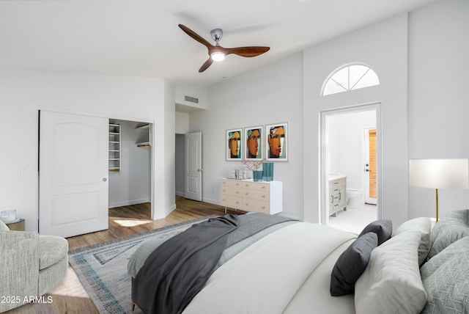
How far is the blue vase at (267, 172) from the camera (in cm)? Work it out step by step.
Opposite edges: (268, 162), (268, 181)
Actual size ~ 37.5 cm
Apparent size = 181 - 162 = 19 px
Focal length ~ 230 px
Depth = focal length * actual size / apparent size = 230 * 37.5 / 19 = 453.9 cm
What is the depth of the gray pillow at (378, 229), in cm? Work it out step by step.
Opposite edges: (359, 233), (392, 233)
Actual size ~ 21.0 cm
Apparent size = 392 - 359 = 33 px
Depth = focal length * actual size / apparent size = 230 * 21.0 / 33 = 146.4 cm
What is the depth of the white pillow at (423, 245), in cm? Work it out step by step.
Opposite edges: (396, 229), (425, 260)
Actual size ~ 26.4 cm
Apparent size = sqrt((425 - 396)**2 + (260 - 229)**2) = 42 px
Depth = focal length * actual size / apparent size = 230 * 26.4 / 42 = 144.6 cm
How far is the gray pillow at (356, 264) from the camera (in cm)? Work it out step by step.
Opposite edges: (367, 232), (334, 296)
Actual size ~ 35.2 cm
Apparent size = sqrt((367 - 334)**2 + (296 - 232)**2) = 72 px
Depth = focal length * actual size / apparent size = 230 * 35.2 / 72 = 112.4 cm
